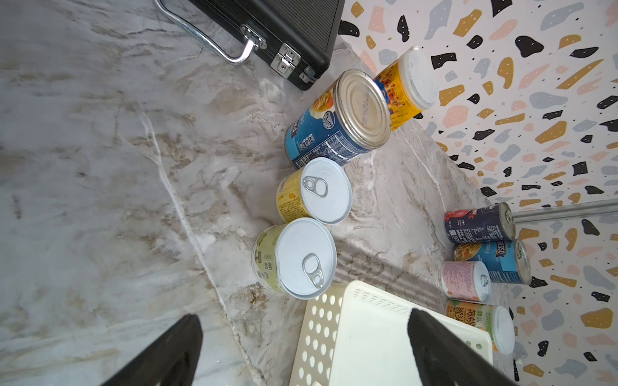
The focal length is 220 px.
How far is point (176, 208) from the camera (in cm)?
21.5
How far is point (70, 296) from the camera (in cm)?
16.6
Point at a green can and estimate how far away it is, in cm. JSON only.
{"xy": [294, 257], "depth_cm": 21.0}
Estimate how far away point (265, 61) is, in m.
0.31
